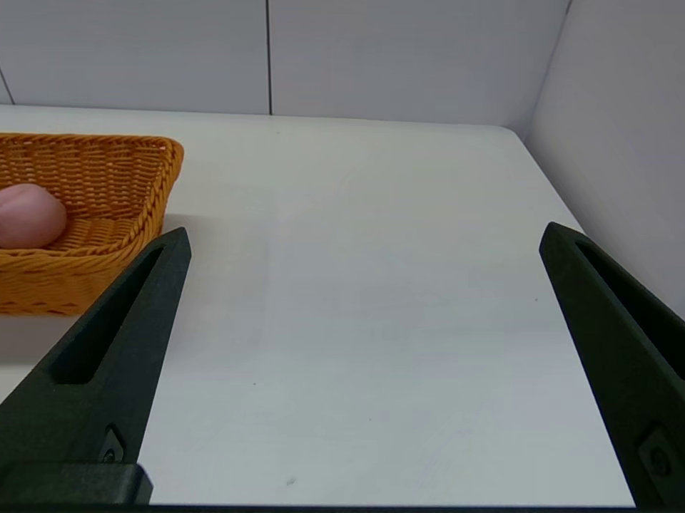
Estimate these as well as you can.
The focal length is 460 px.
point-to-point distance the basket at (7, 288)–the peach at (25, 216): 3.8 inches
point-to-point distance the spot at (602, 468)–the spot at (518, 310): 5.3 inches
point-to-point distance the spot at (406, 269)–the spot at (454, 343): 3.5 inches
point-to-point distance the spot at (382, 112)–the spot at (25, 97): 21.1 inches
